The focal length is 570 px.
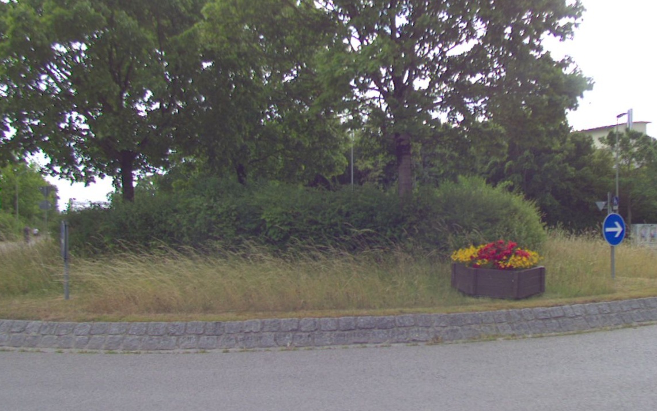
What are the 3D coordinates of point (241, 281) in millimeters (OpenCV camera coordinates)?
(-1141, 969, 7657)

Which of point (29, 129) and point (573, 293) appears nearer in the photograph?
point (573, 293)

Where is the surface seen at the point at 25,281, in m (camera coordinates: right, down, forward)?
(-4.83, 1.18, 9.49)

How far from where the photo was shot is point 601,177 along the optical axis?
3606 centimetres

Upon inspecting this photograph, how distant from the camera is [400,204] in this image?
10.9 metres

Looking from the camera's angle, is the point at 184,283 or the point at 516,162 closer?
the point at 184,283

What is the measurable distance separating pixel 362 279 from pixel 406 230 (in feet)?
10.7

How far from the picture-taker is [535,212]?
13245 mm

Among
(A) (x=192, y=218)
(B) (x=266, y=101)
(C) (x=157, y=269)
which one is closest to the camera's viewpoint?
(C) (x=157, y=269)

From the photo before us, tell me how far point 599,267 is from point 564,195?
29.4 metres

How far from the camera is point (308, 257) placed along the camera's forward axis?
9.33m

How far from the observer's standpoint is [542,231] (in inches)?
510

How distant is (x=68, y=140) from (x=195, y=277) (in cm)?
832

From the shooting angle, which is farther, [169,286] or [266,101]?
[266,101]

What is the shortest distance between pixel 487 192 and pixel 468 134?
1.98m

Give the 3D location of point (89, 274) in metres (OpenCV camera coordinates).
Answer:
(-4.00, 1.13, 9.92)

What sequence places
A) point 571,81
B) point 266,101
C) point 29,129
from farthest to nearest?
point 266,101 > point 29,129 > point 571,81

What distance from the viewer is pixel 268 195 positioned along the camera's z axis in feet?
36.9

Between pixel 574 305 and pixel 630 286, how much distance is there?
1.43 meters

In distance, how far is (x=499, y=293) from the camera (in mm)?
7185

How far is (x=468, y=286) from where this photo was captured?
7584mm

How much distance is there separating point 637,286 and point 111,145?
14947 mm

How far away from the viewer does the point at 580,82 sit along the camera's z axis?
10.3 meters
